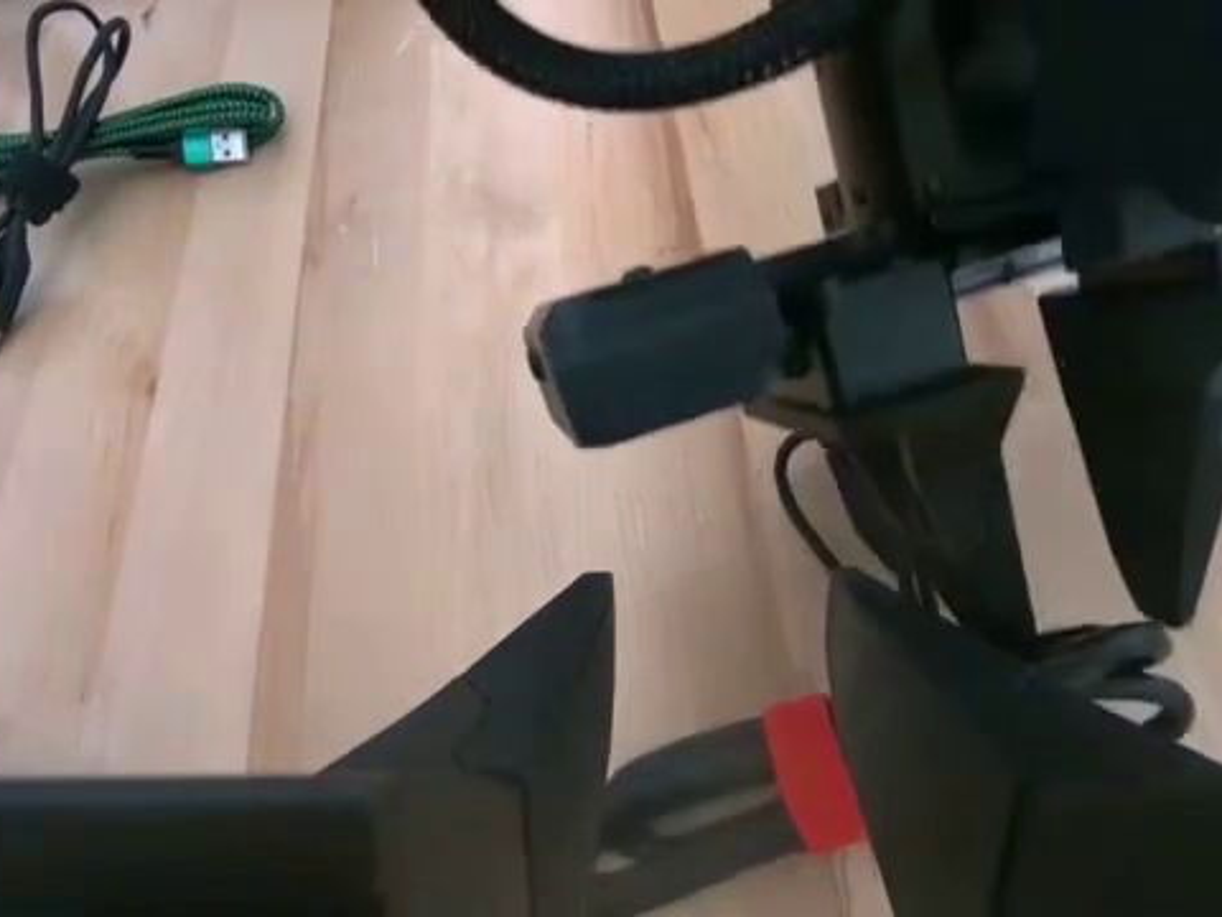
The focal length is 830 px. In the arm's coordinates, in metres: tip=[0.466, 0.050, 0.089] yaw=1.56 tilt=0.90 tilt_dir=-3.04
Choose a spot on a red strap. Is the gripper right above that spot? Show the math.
Red strap: pixel (810, 767)
Spot straight below the gripper: (748, 731)
Offset right in the image ~ 0.012 m
Offset up in the image ~ -0.009 m
Image right, in the arm's axes = (cos(yaw), sin(yaw)) = (cos(1.56), sin(1.56)) = (0.011, 1.000)
Image up, in the arm's axes = (-sin(yaw), cos(yaw)) = (-1.000, 0.011)
Move = offset right * image right + offset up * image up = 0.012 * (0.011, 1.000) + (-0.009) * (-1.000, 0.011) = (0.009, 0.012) m
Goal = tip + move = (0.466, 0.050) + (0.009, 0.012) = (0.475, 0.062) m
Distance to move = sqrt(0.009**2 + 0.012**2) = 0.015 m
Lined up (within 0.02 m)? 0.015 < 0.02, so yes
